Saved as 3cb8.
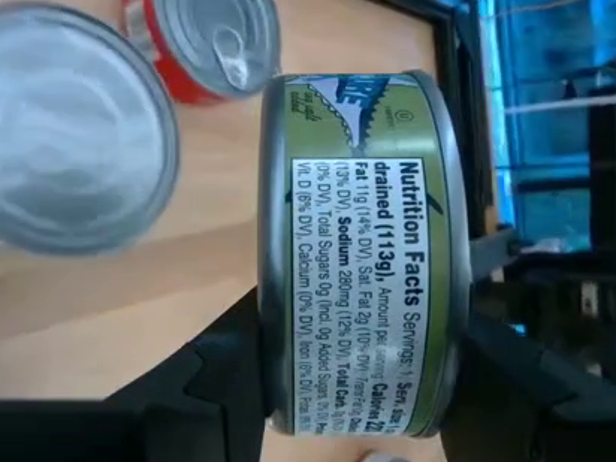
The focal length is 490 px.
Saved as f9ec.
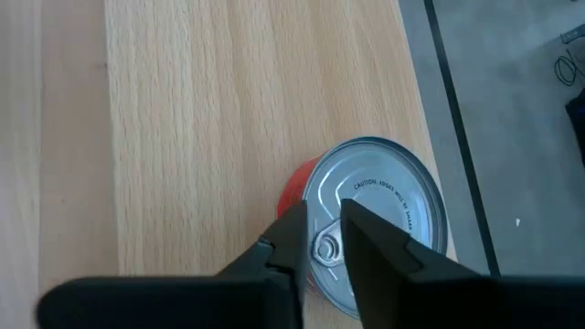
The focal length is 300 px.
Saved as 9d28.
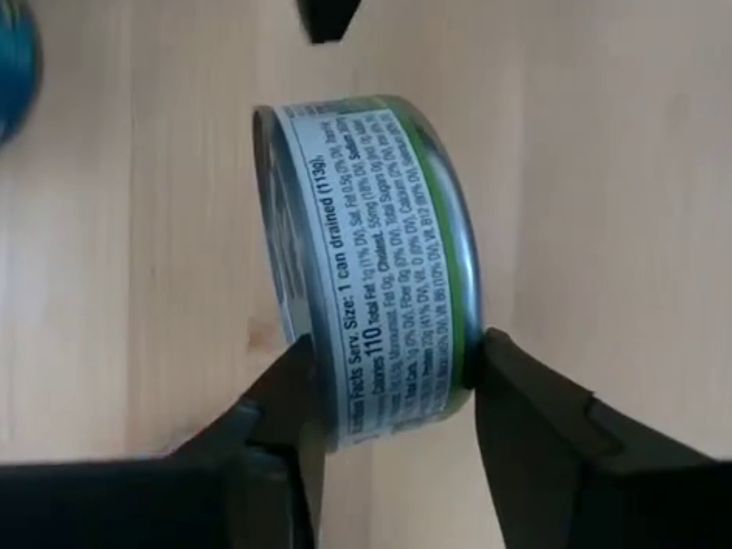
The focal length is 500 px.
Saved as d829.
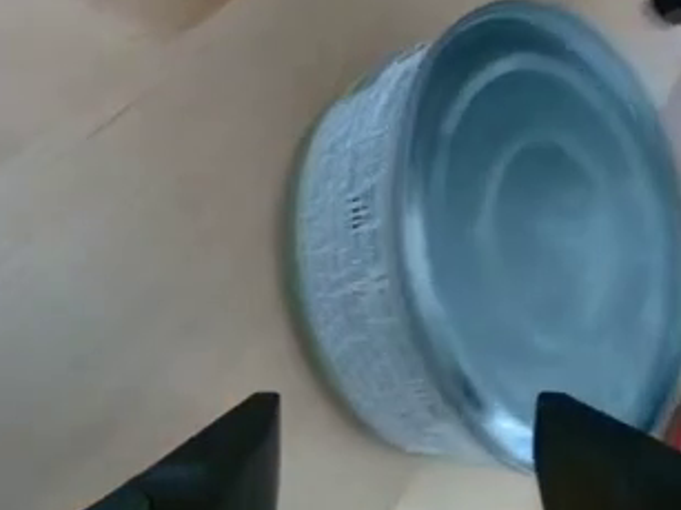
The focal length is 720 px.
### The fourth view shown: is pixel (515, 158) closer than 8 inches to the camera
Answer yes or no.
yes

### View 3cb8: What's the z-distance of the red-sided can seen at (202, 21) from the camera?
9.3 inches

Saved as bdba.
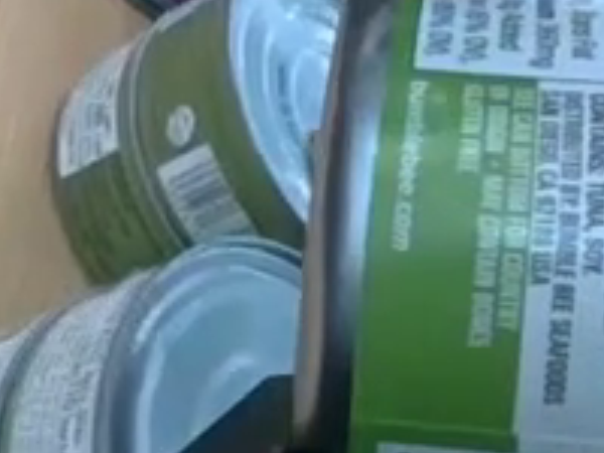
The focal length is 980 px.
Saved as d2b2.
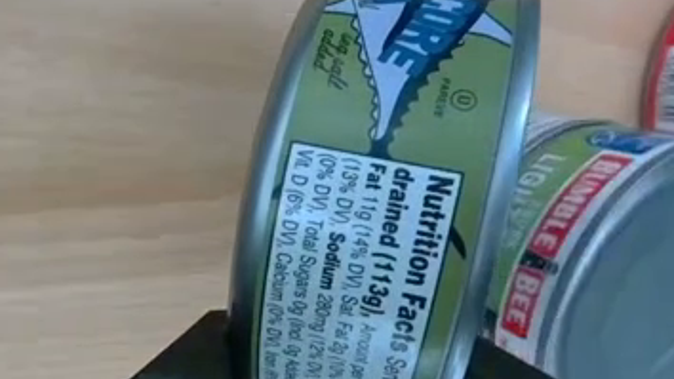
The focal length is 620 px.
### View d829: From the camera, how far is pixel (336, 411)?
4.9 inches

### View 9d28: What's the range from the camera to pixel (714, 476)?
1.7 inches

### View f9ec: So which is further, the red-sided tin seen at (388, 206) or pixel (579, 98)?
pixel (579, 98)

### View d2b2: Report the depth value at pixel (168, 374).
3.0 inches

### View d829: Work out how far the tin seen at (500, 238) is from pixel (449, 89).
1.0 inches

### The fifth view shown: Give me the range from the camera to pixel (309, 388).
3.5 inches

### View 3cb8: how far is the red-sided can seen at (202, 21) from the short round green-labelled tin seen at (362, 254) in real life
8.1 inches

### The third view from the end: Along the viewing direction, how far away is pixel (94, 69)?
4.1 inches

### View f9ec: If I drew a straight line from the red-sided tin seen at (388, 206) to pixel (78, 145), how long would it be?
6.6 inches

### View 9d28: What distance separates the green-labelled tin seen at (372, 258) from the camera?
3.5 inches

